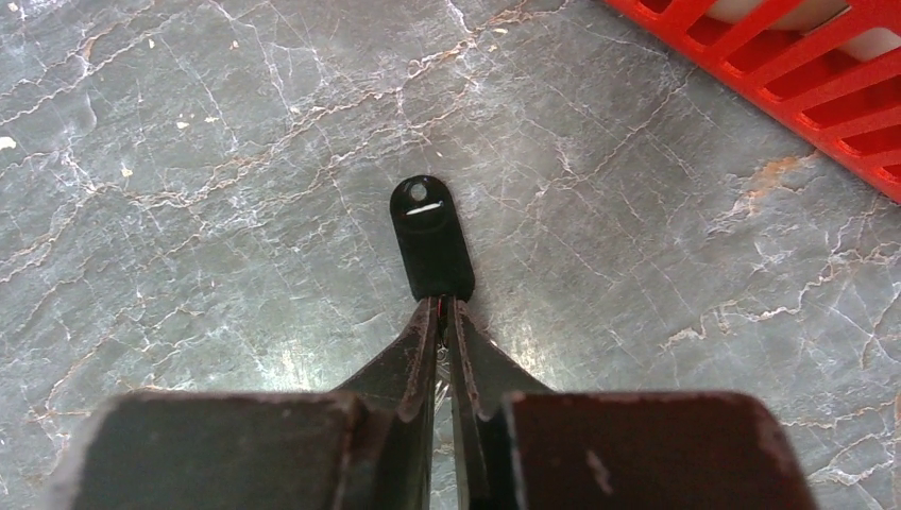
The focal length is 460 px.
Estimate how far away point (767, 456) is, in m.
0.032
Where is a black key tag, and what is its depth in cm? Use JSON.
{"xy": [423, 211], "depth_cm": 15.5}
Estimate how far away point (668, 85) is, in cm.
16.3
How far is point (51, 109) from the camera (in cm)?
16.4
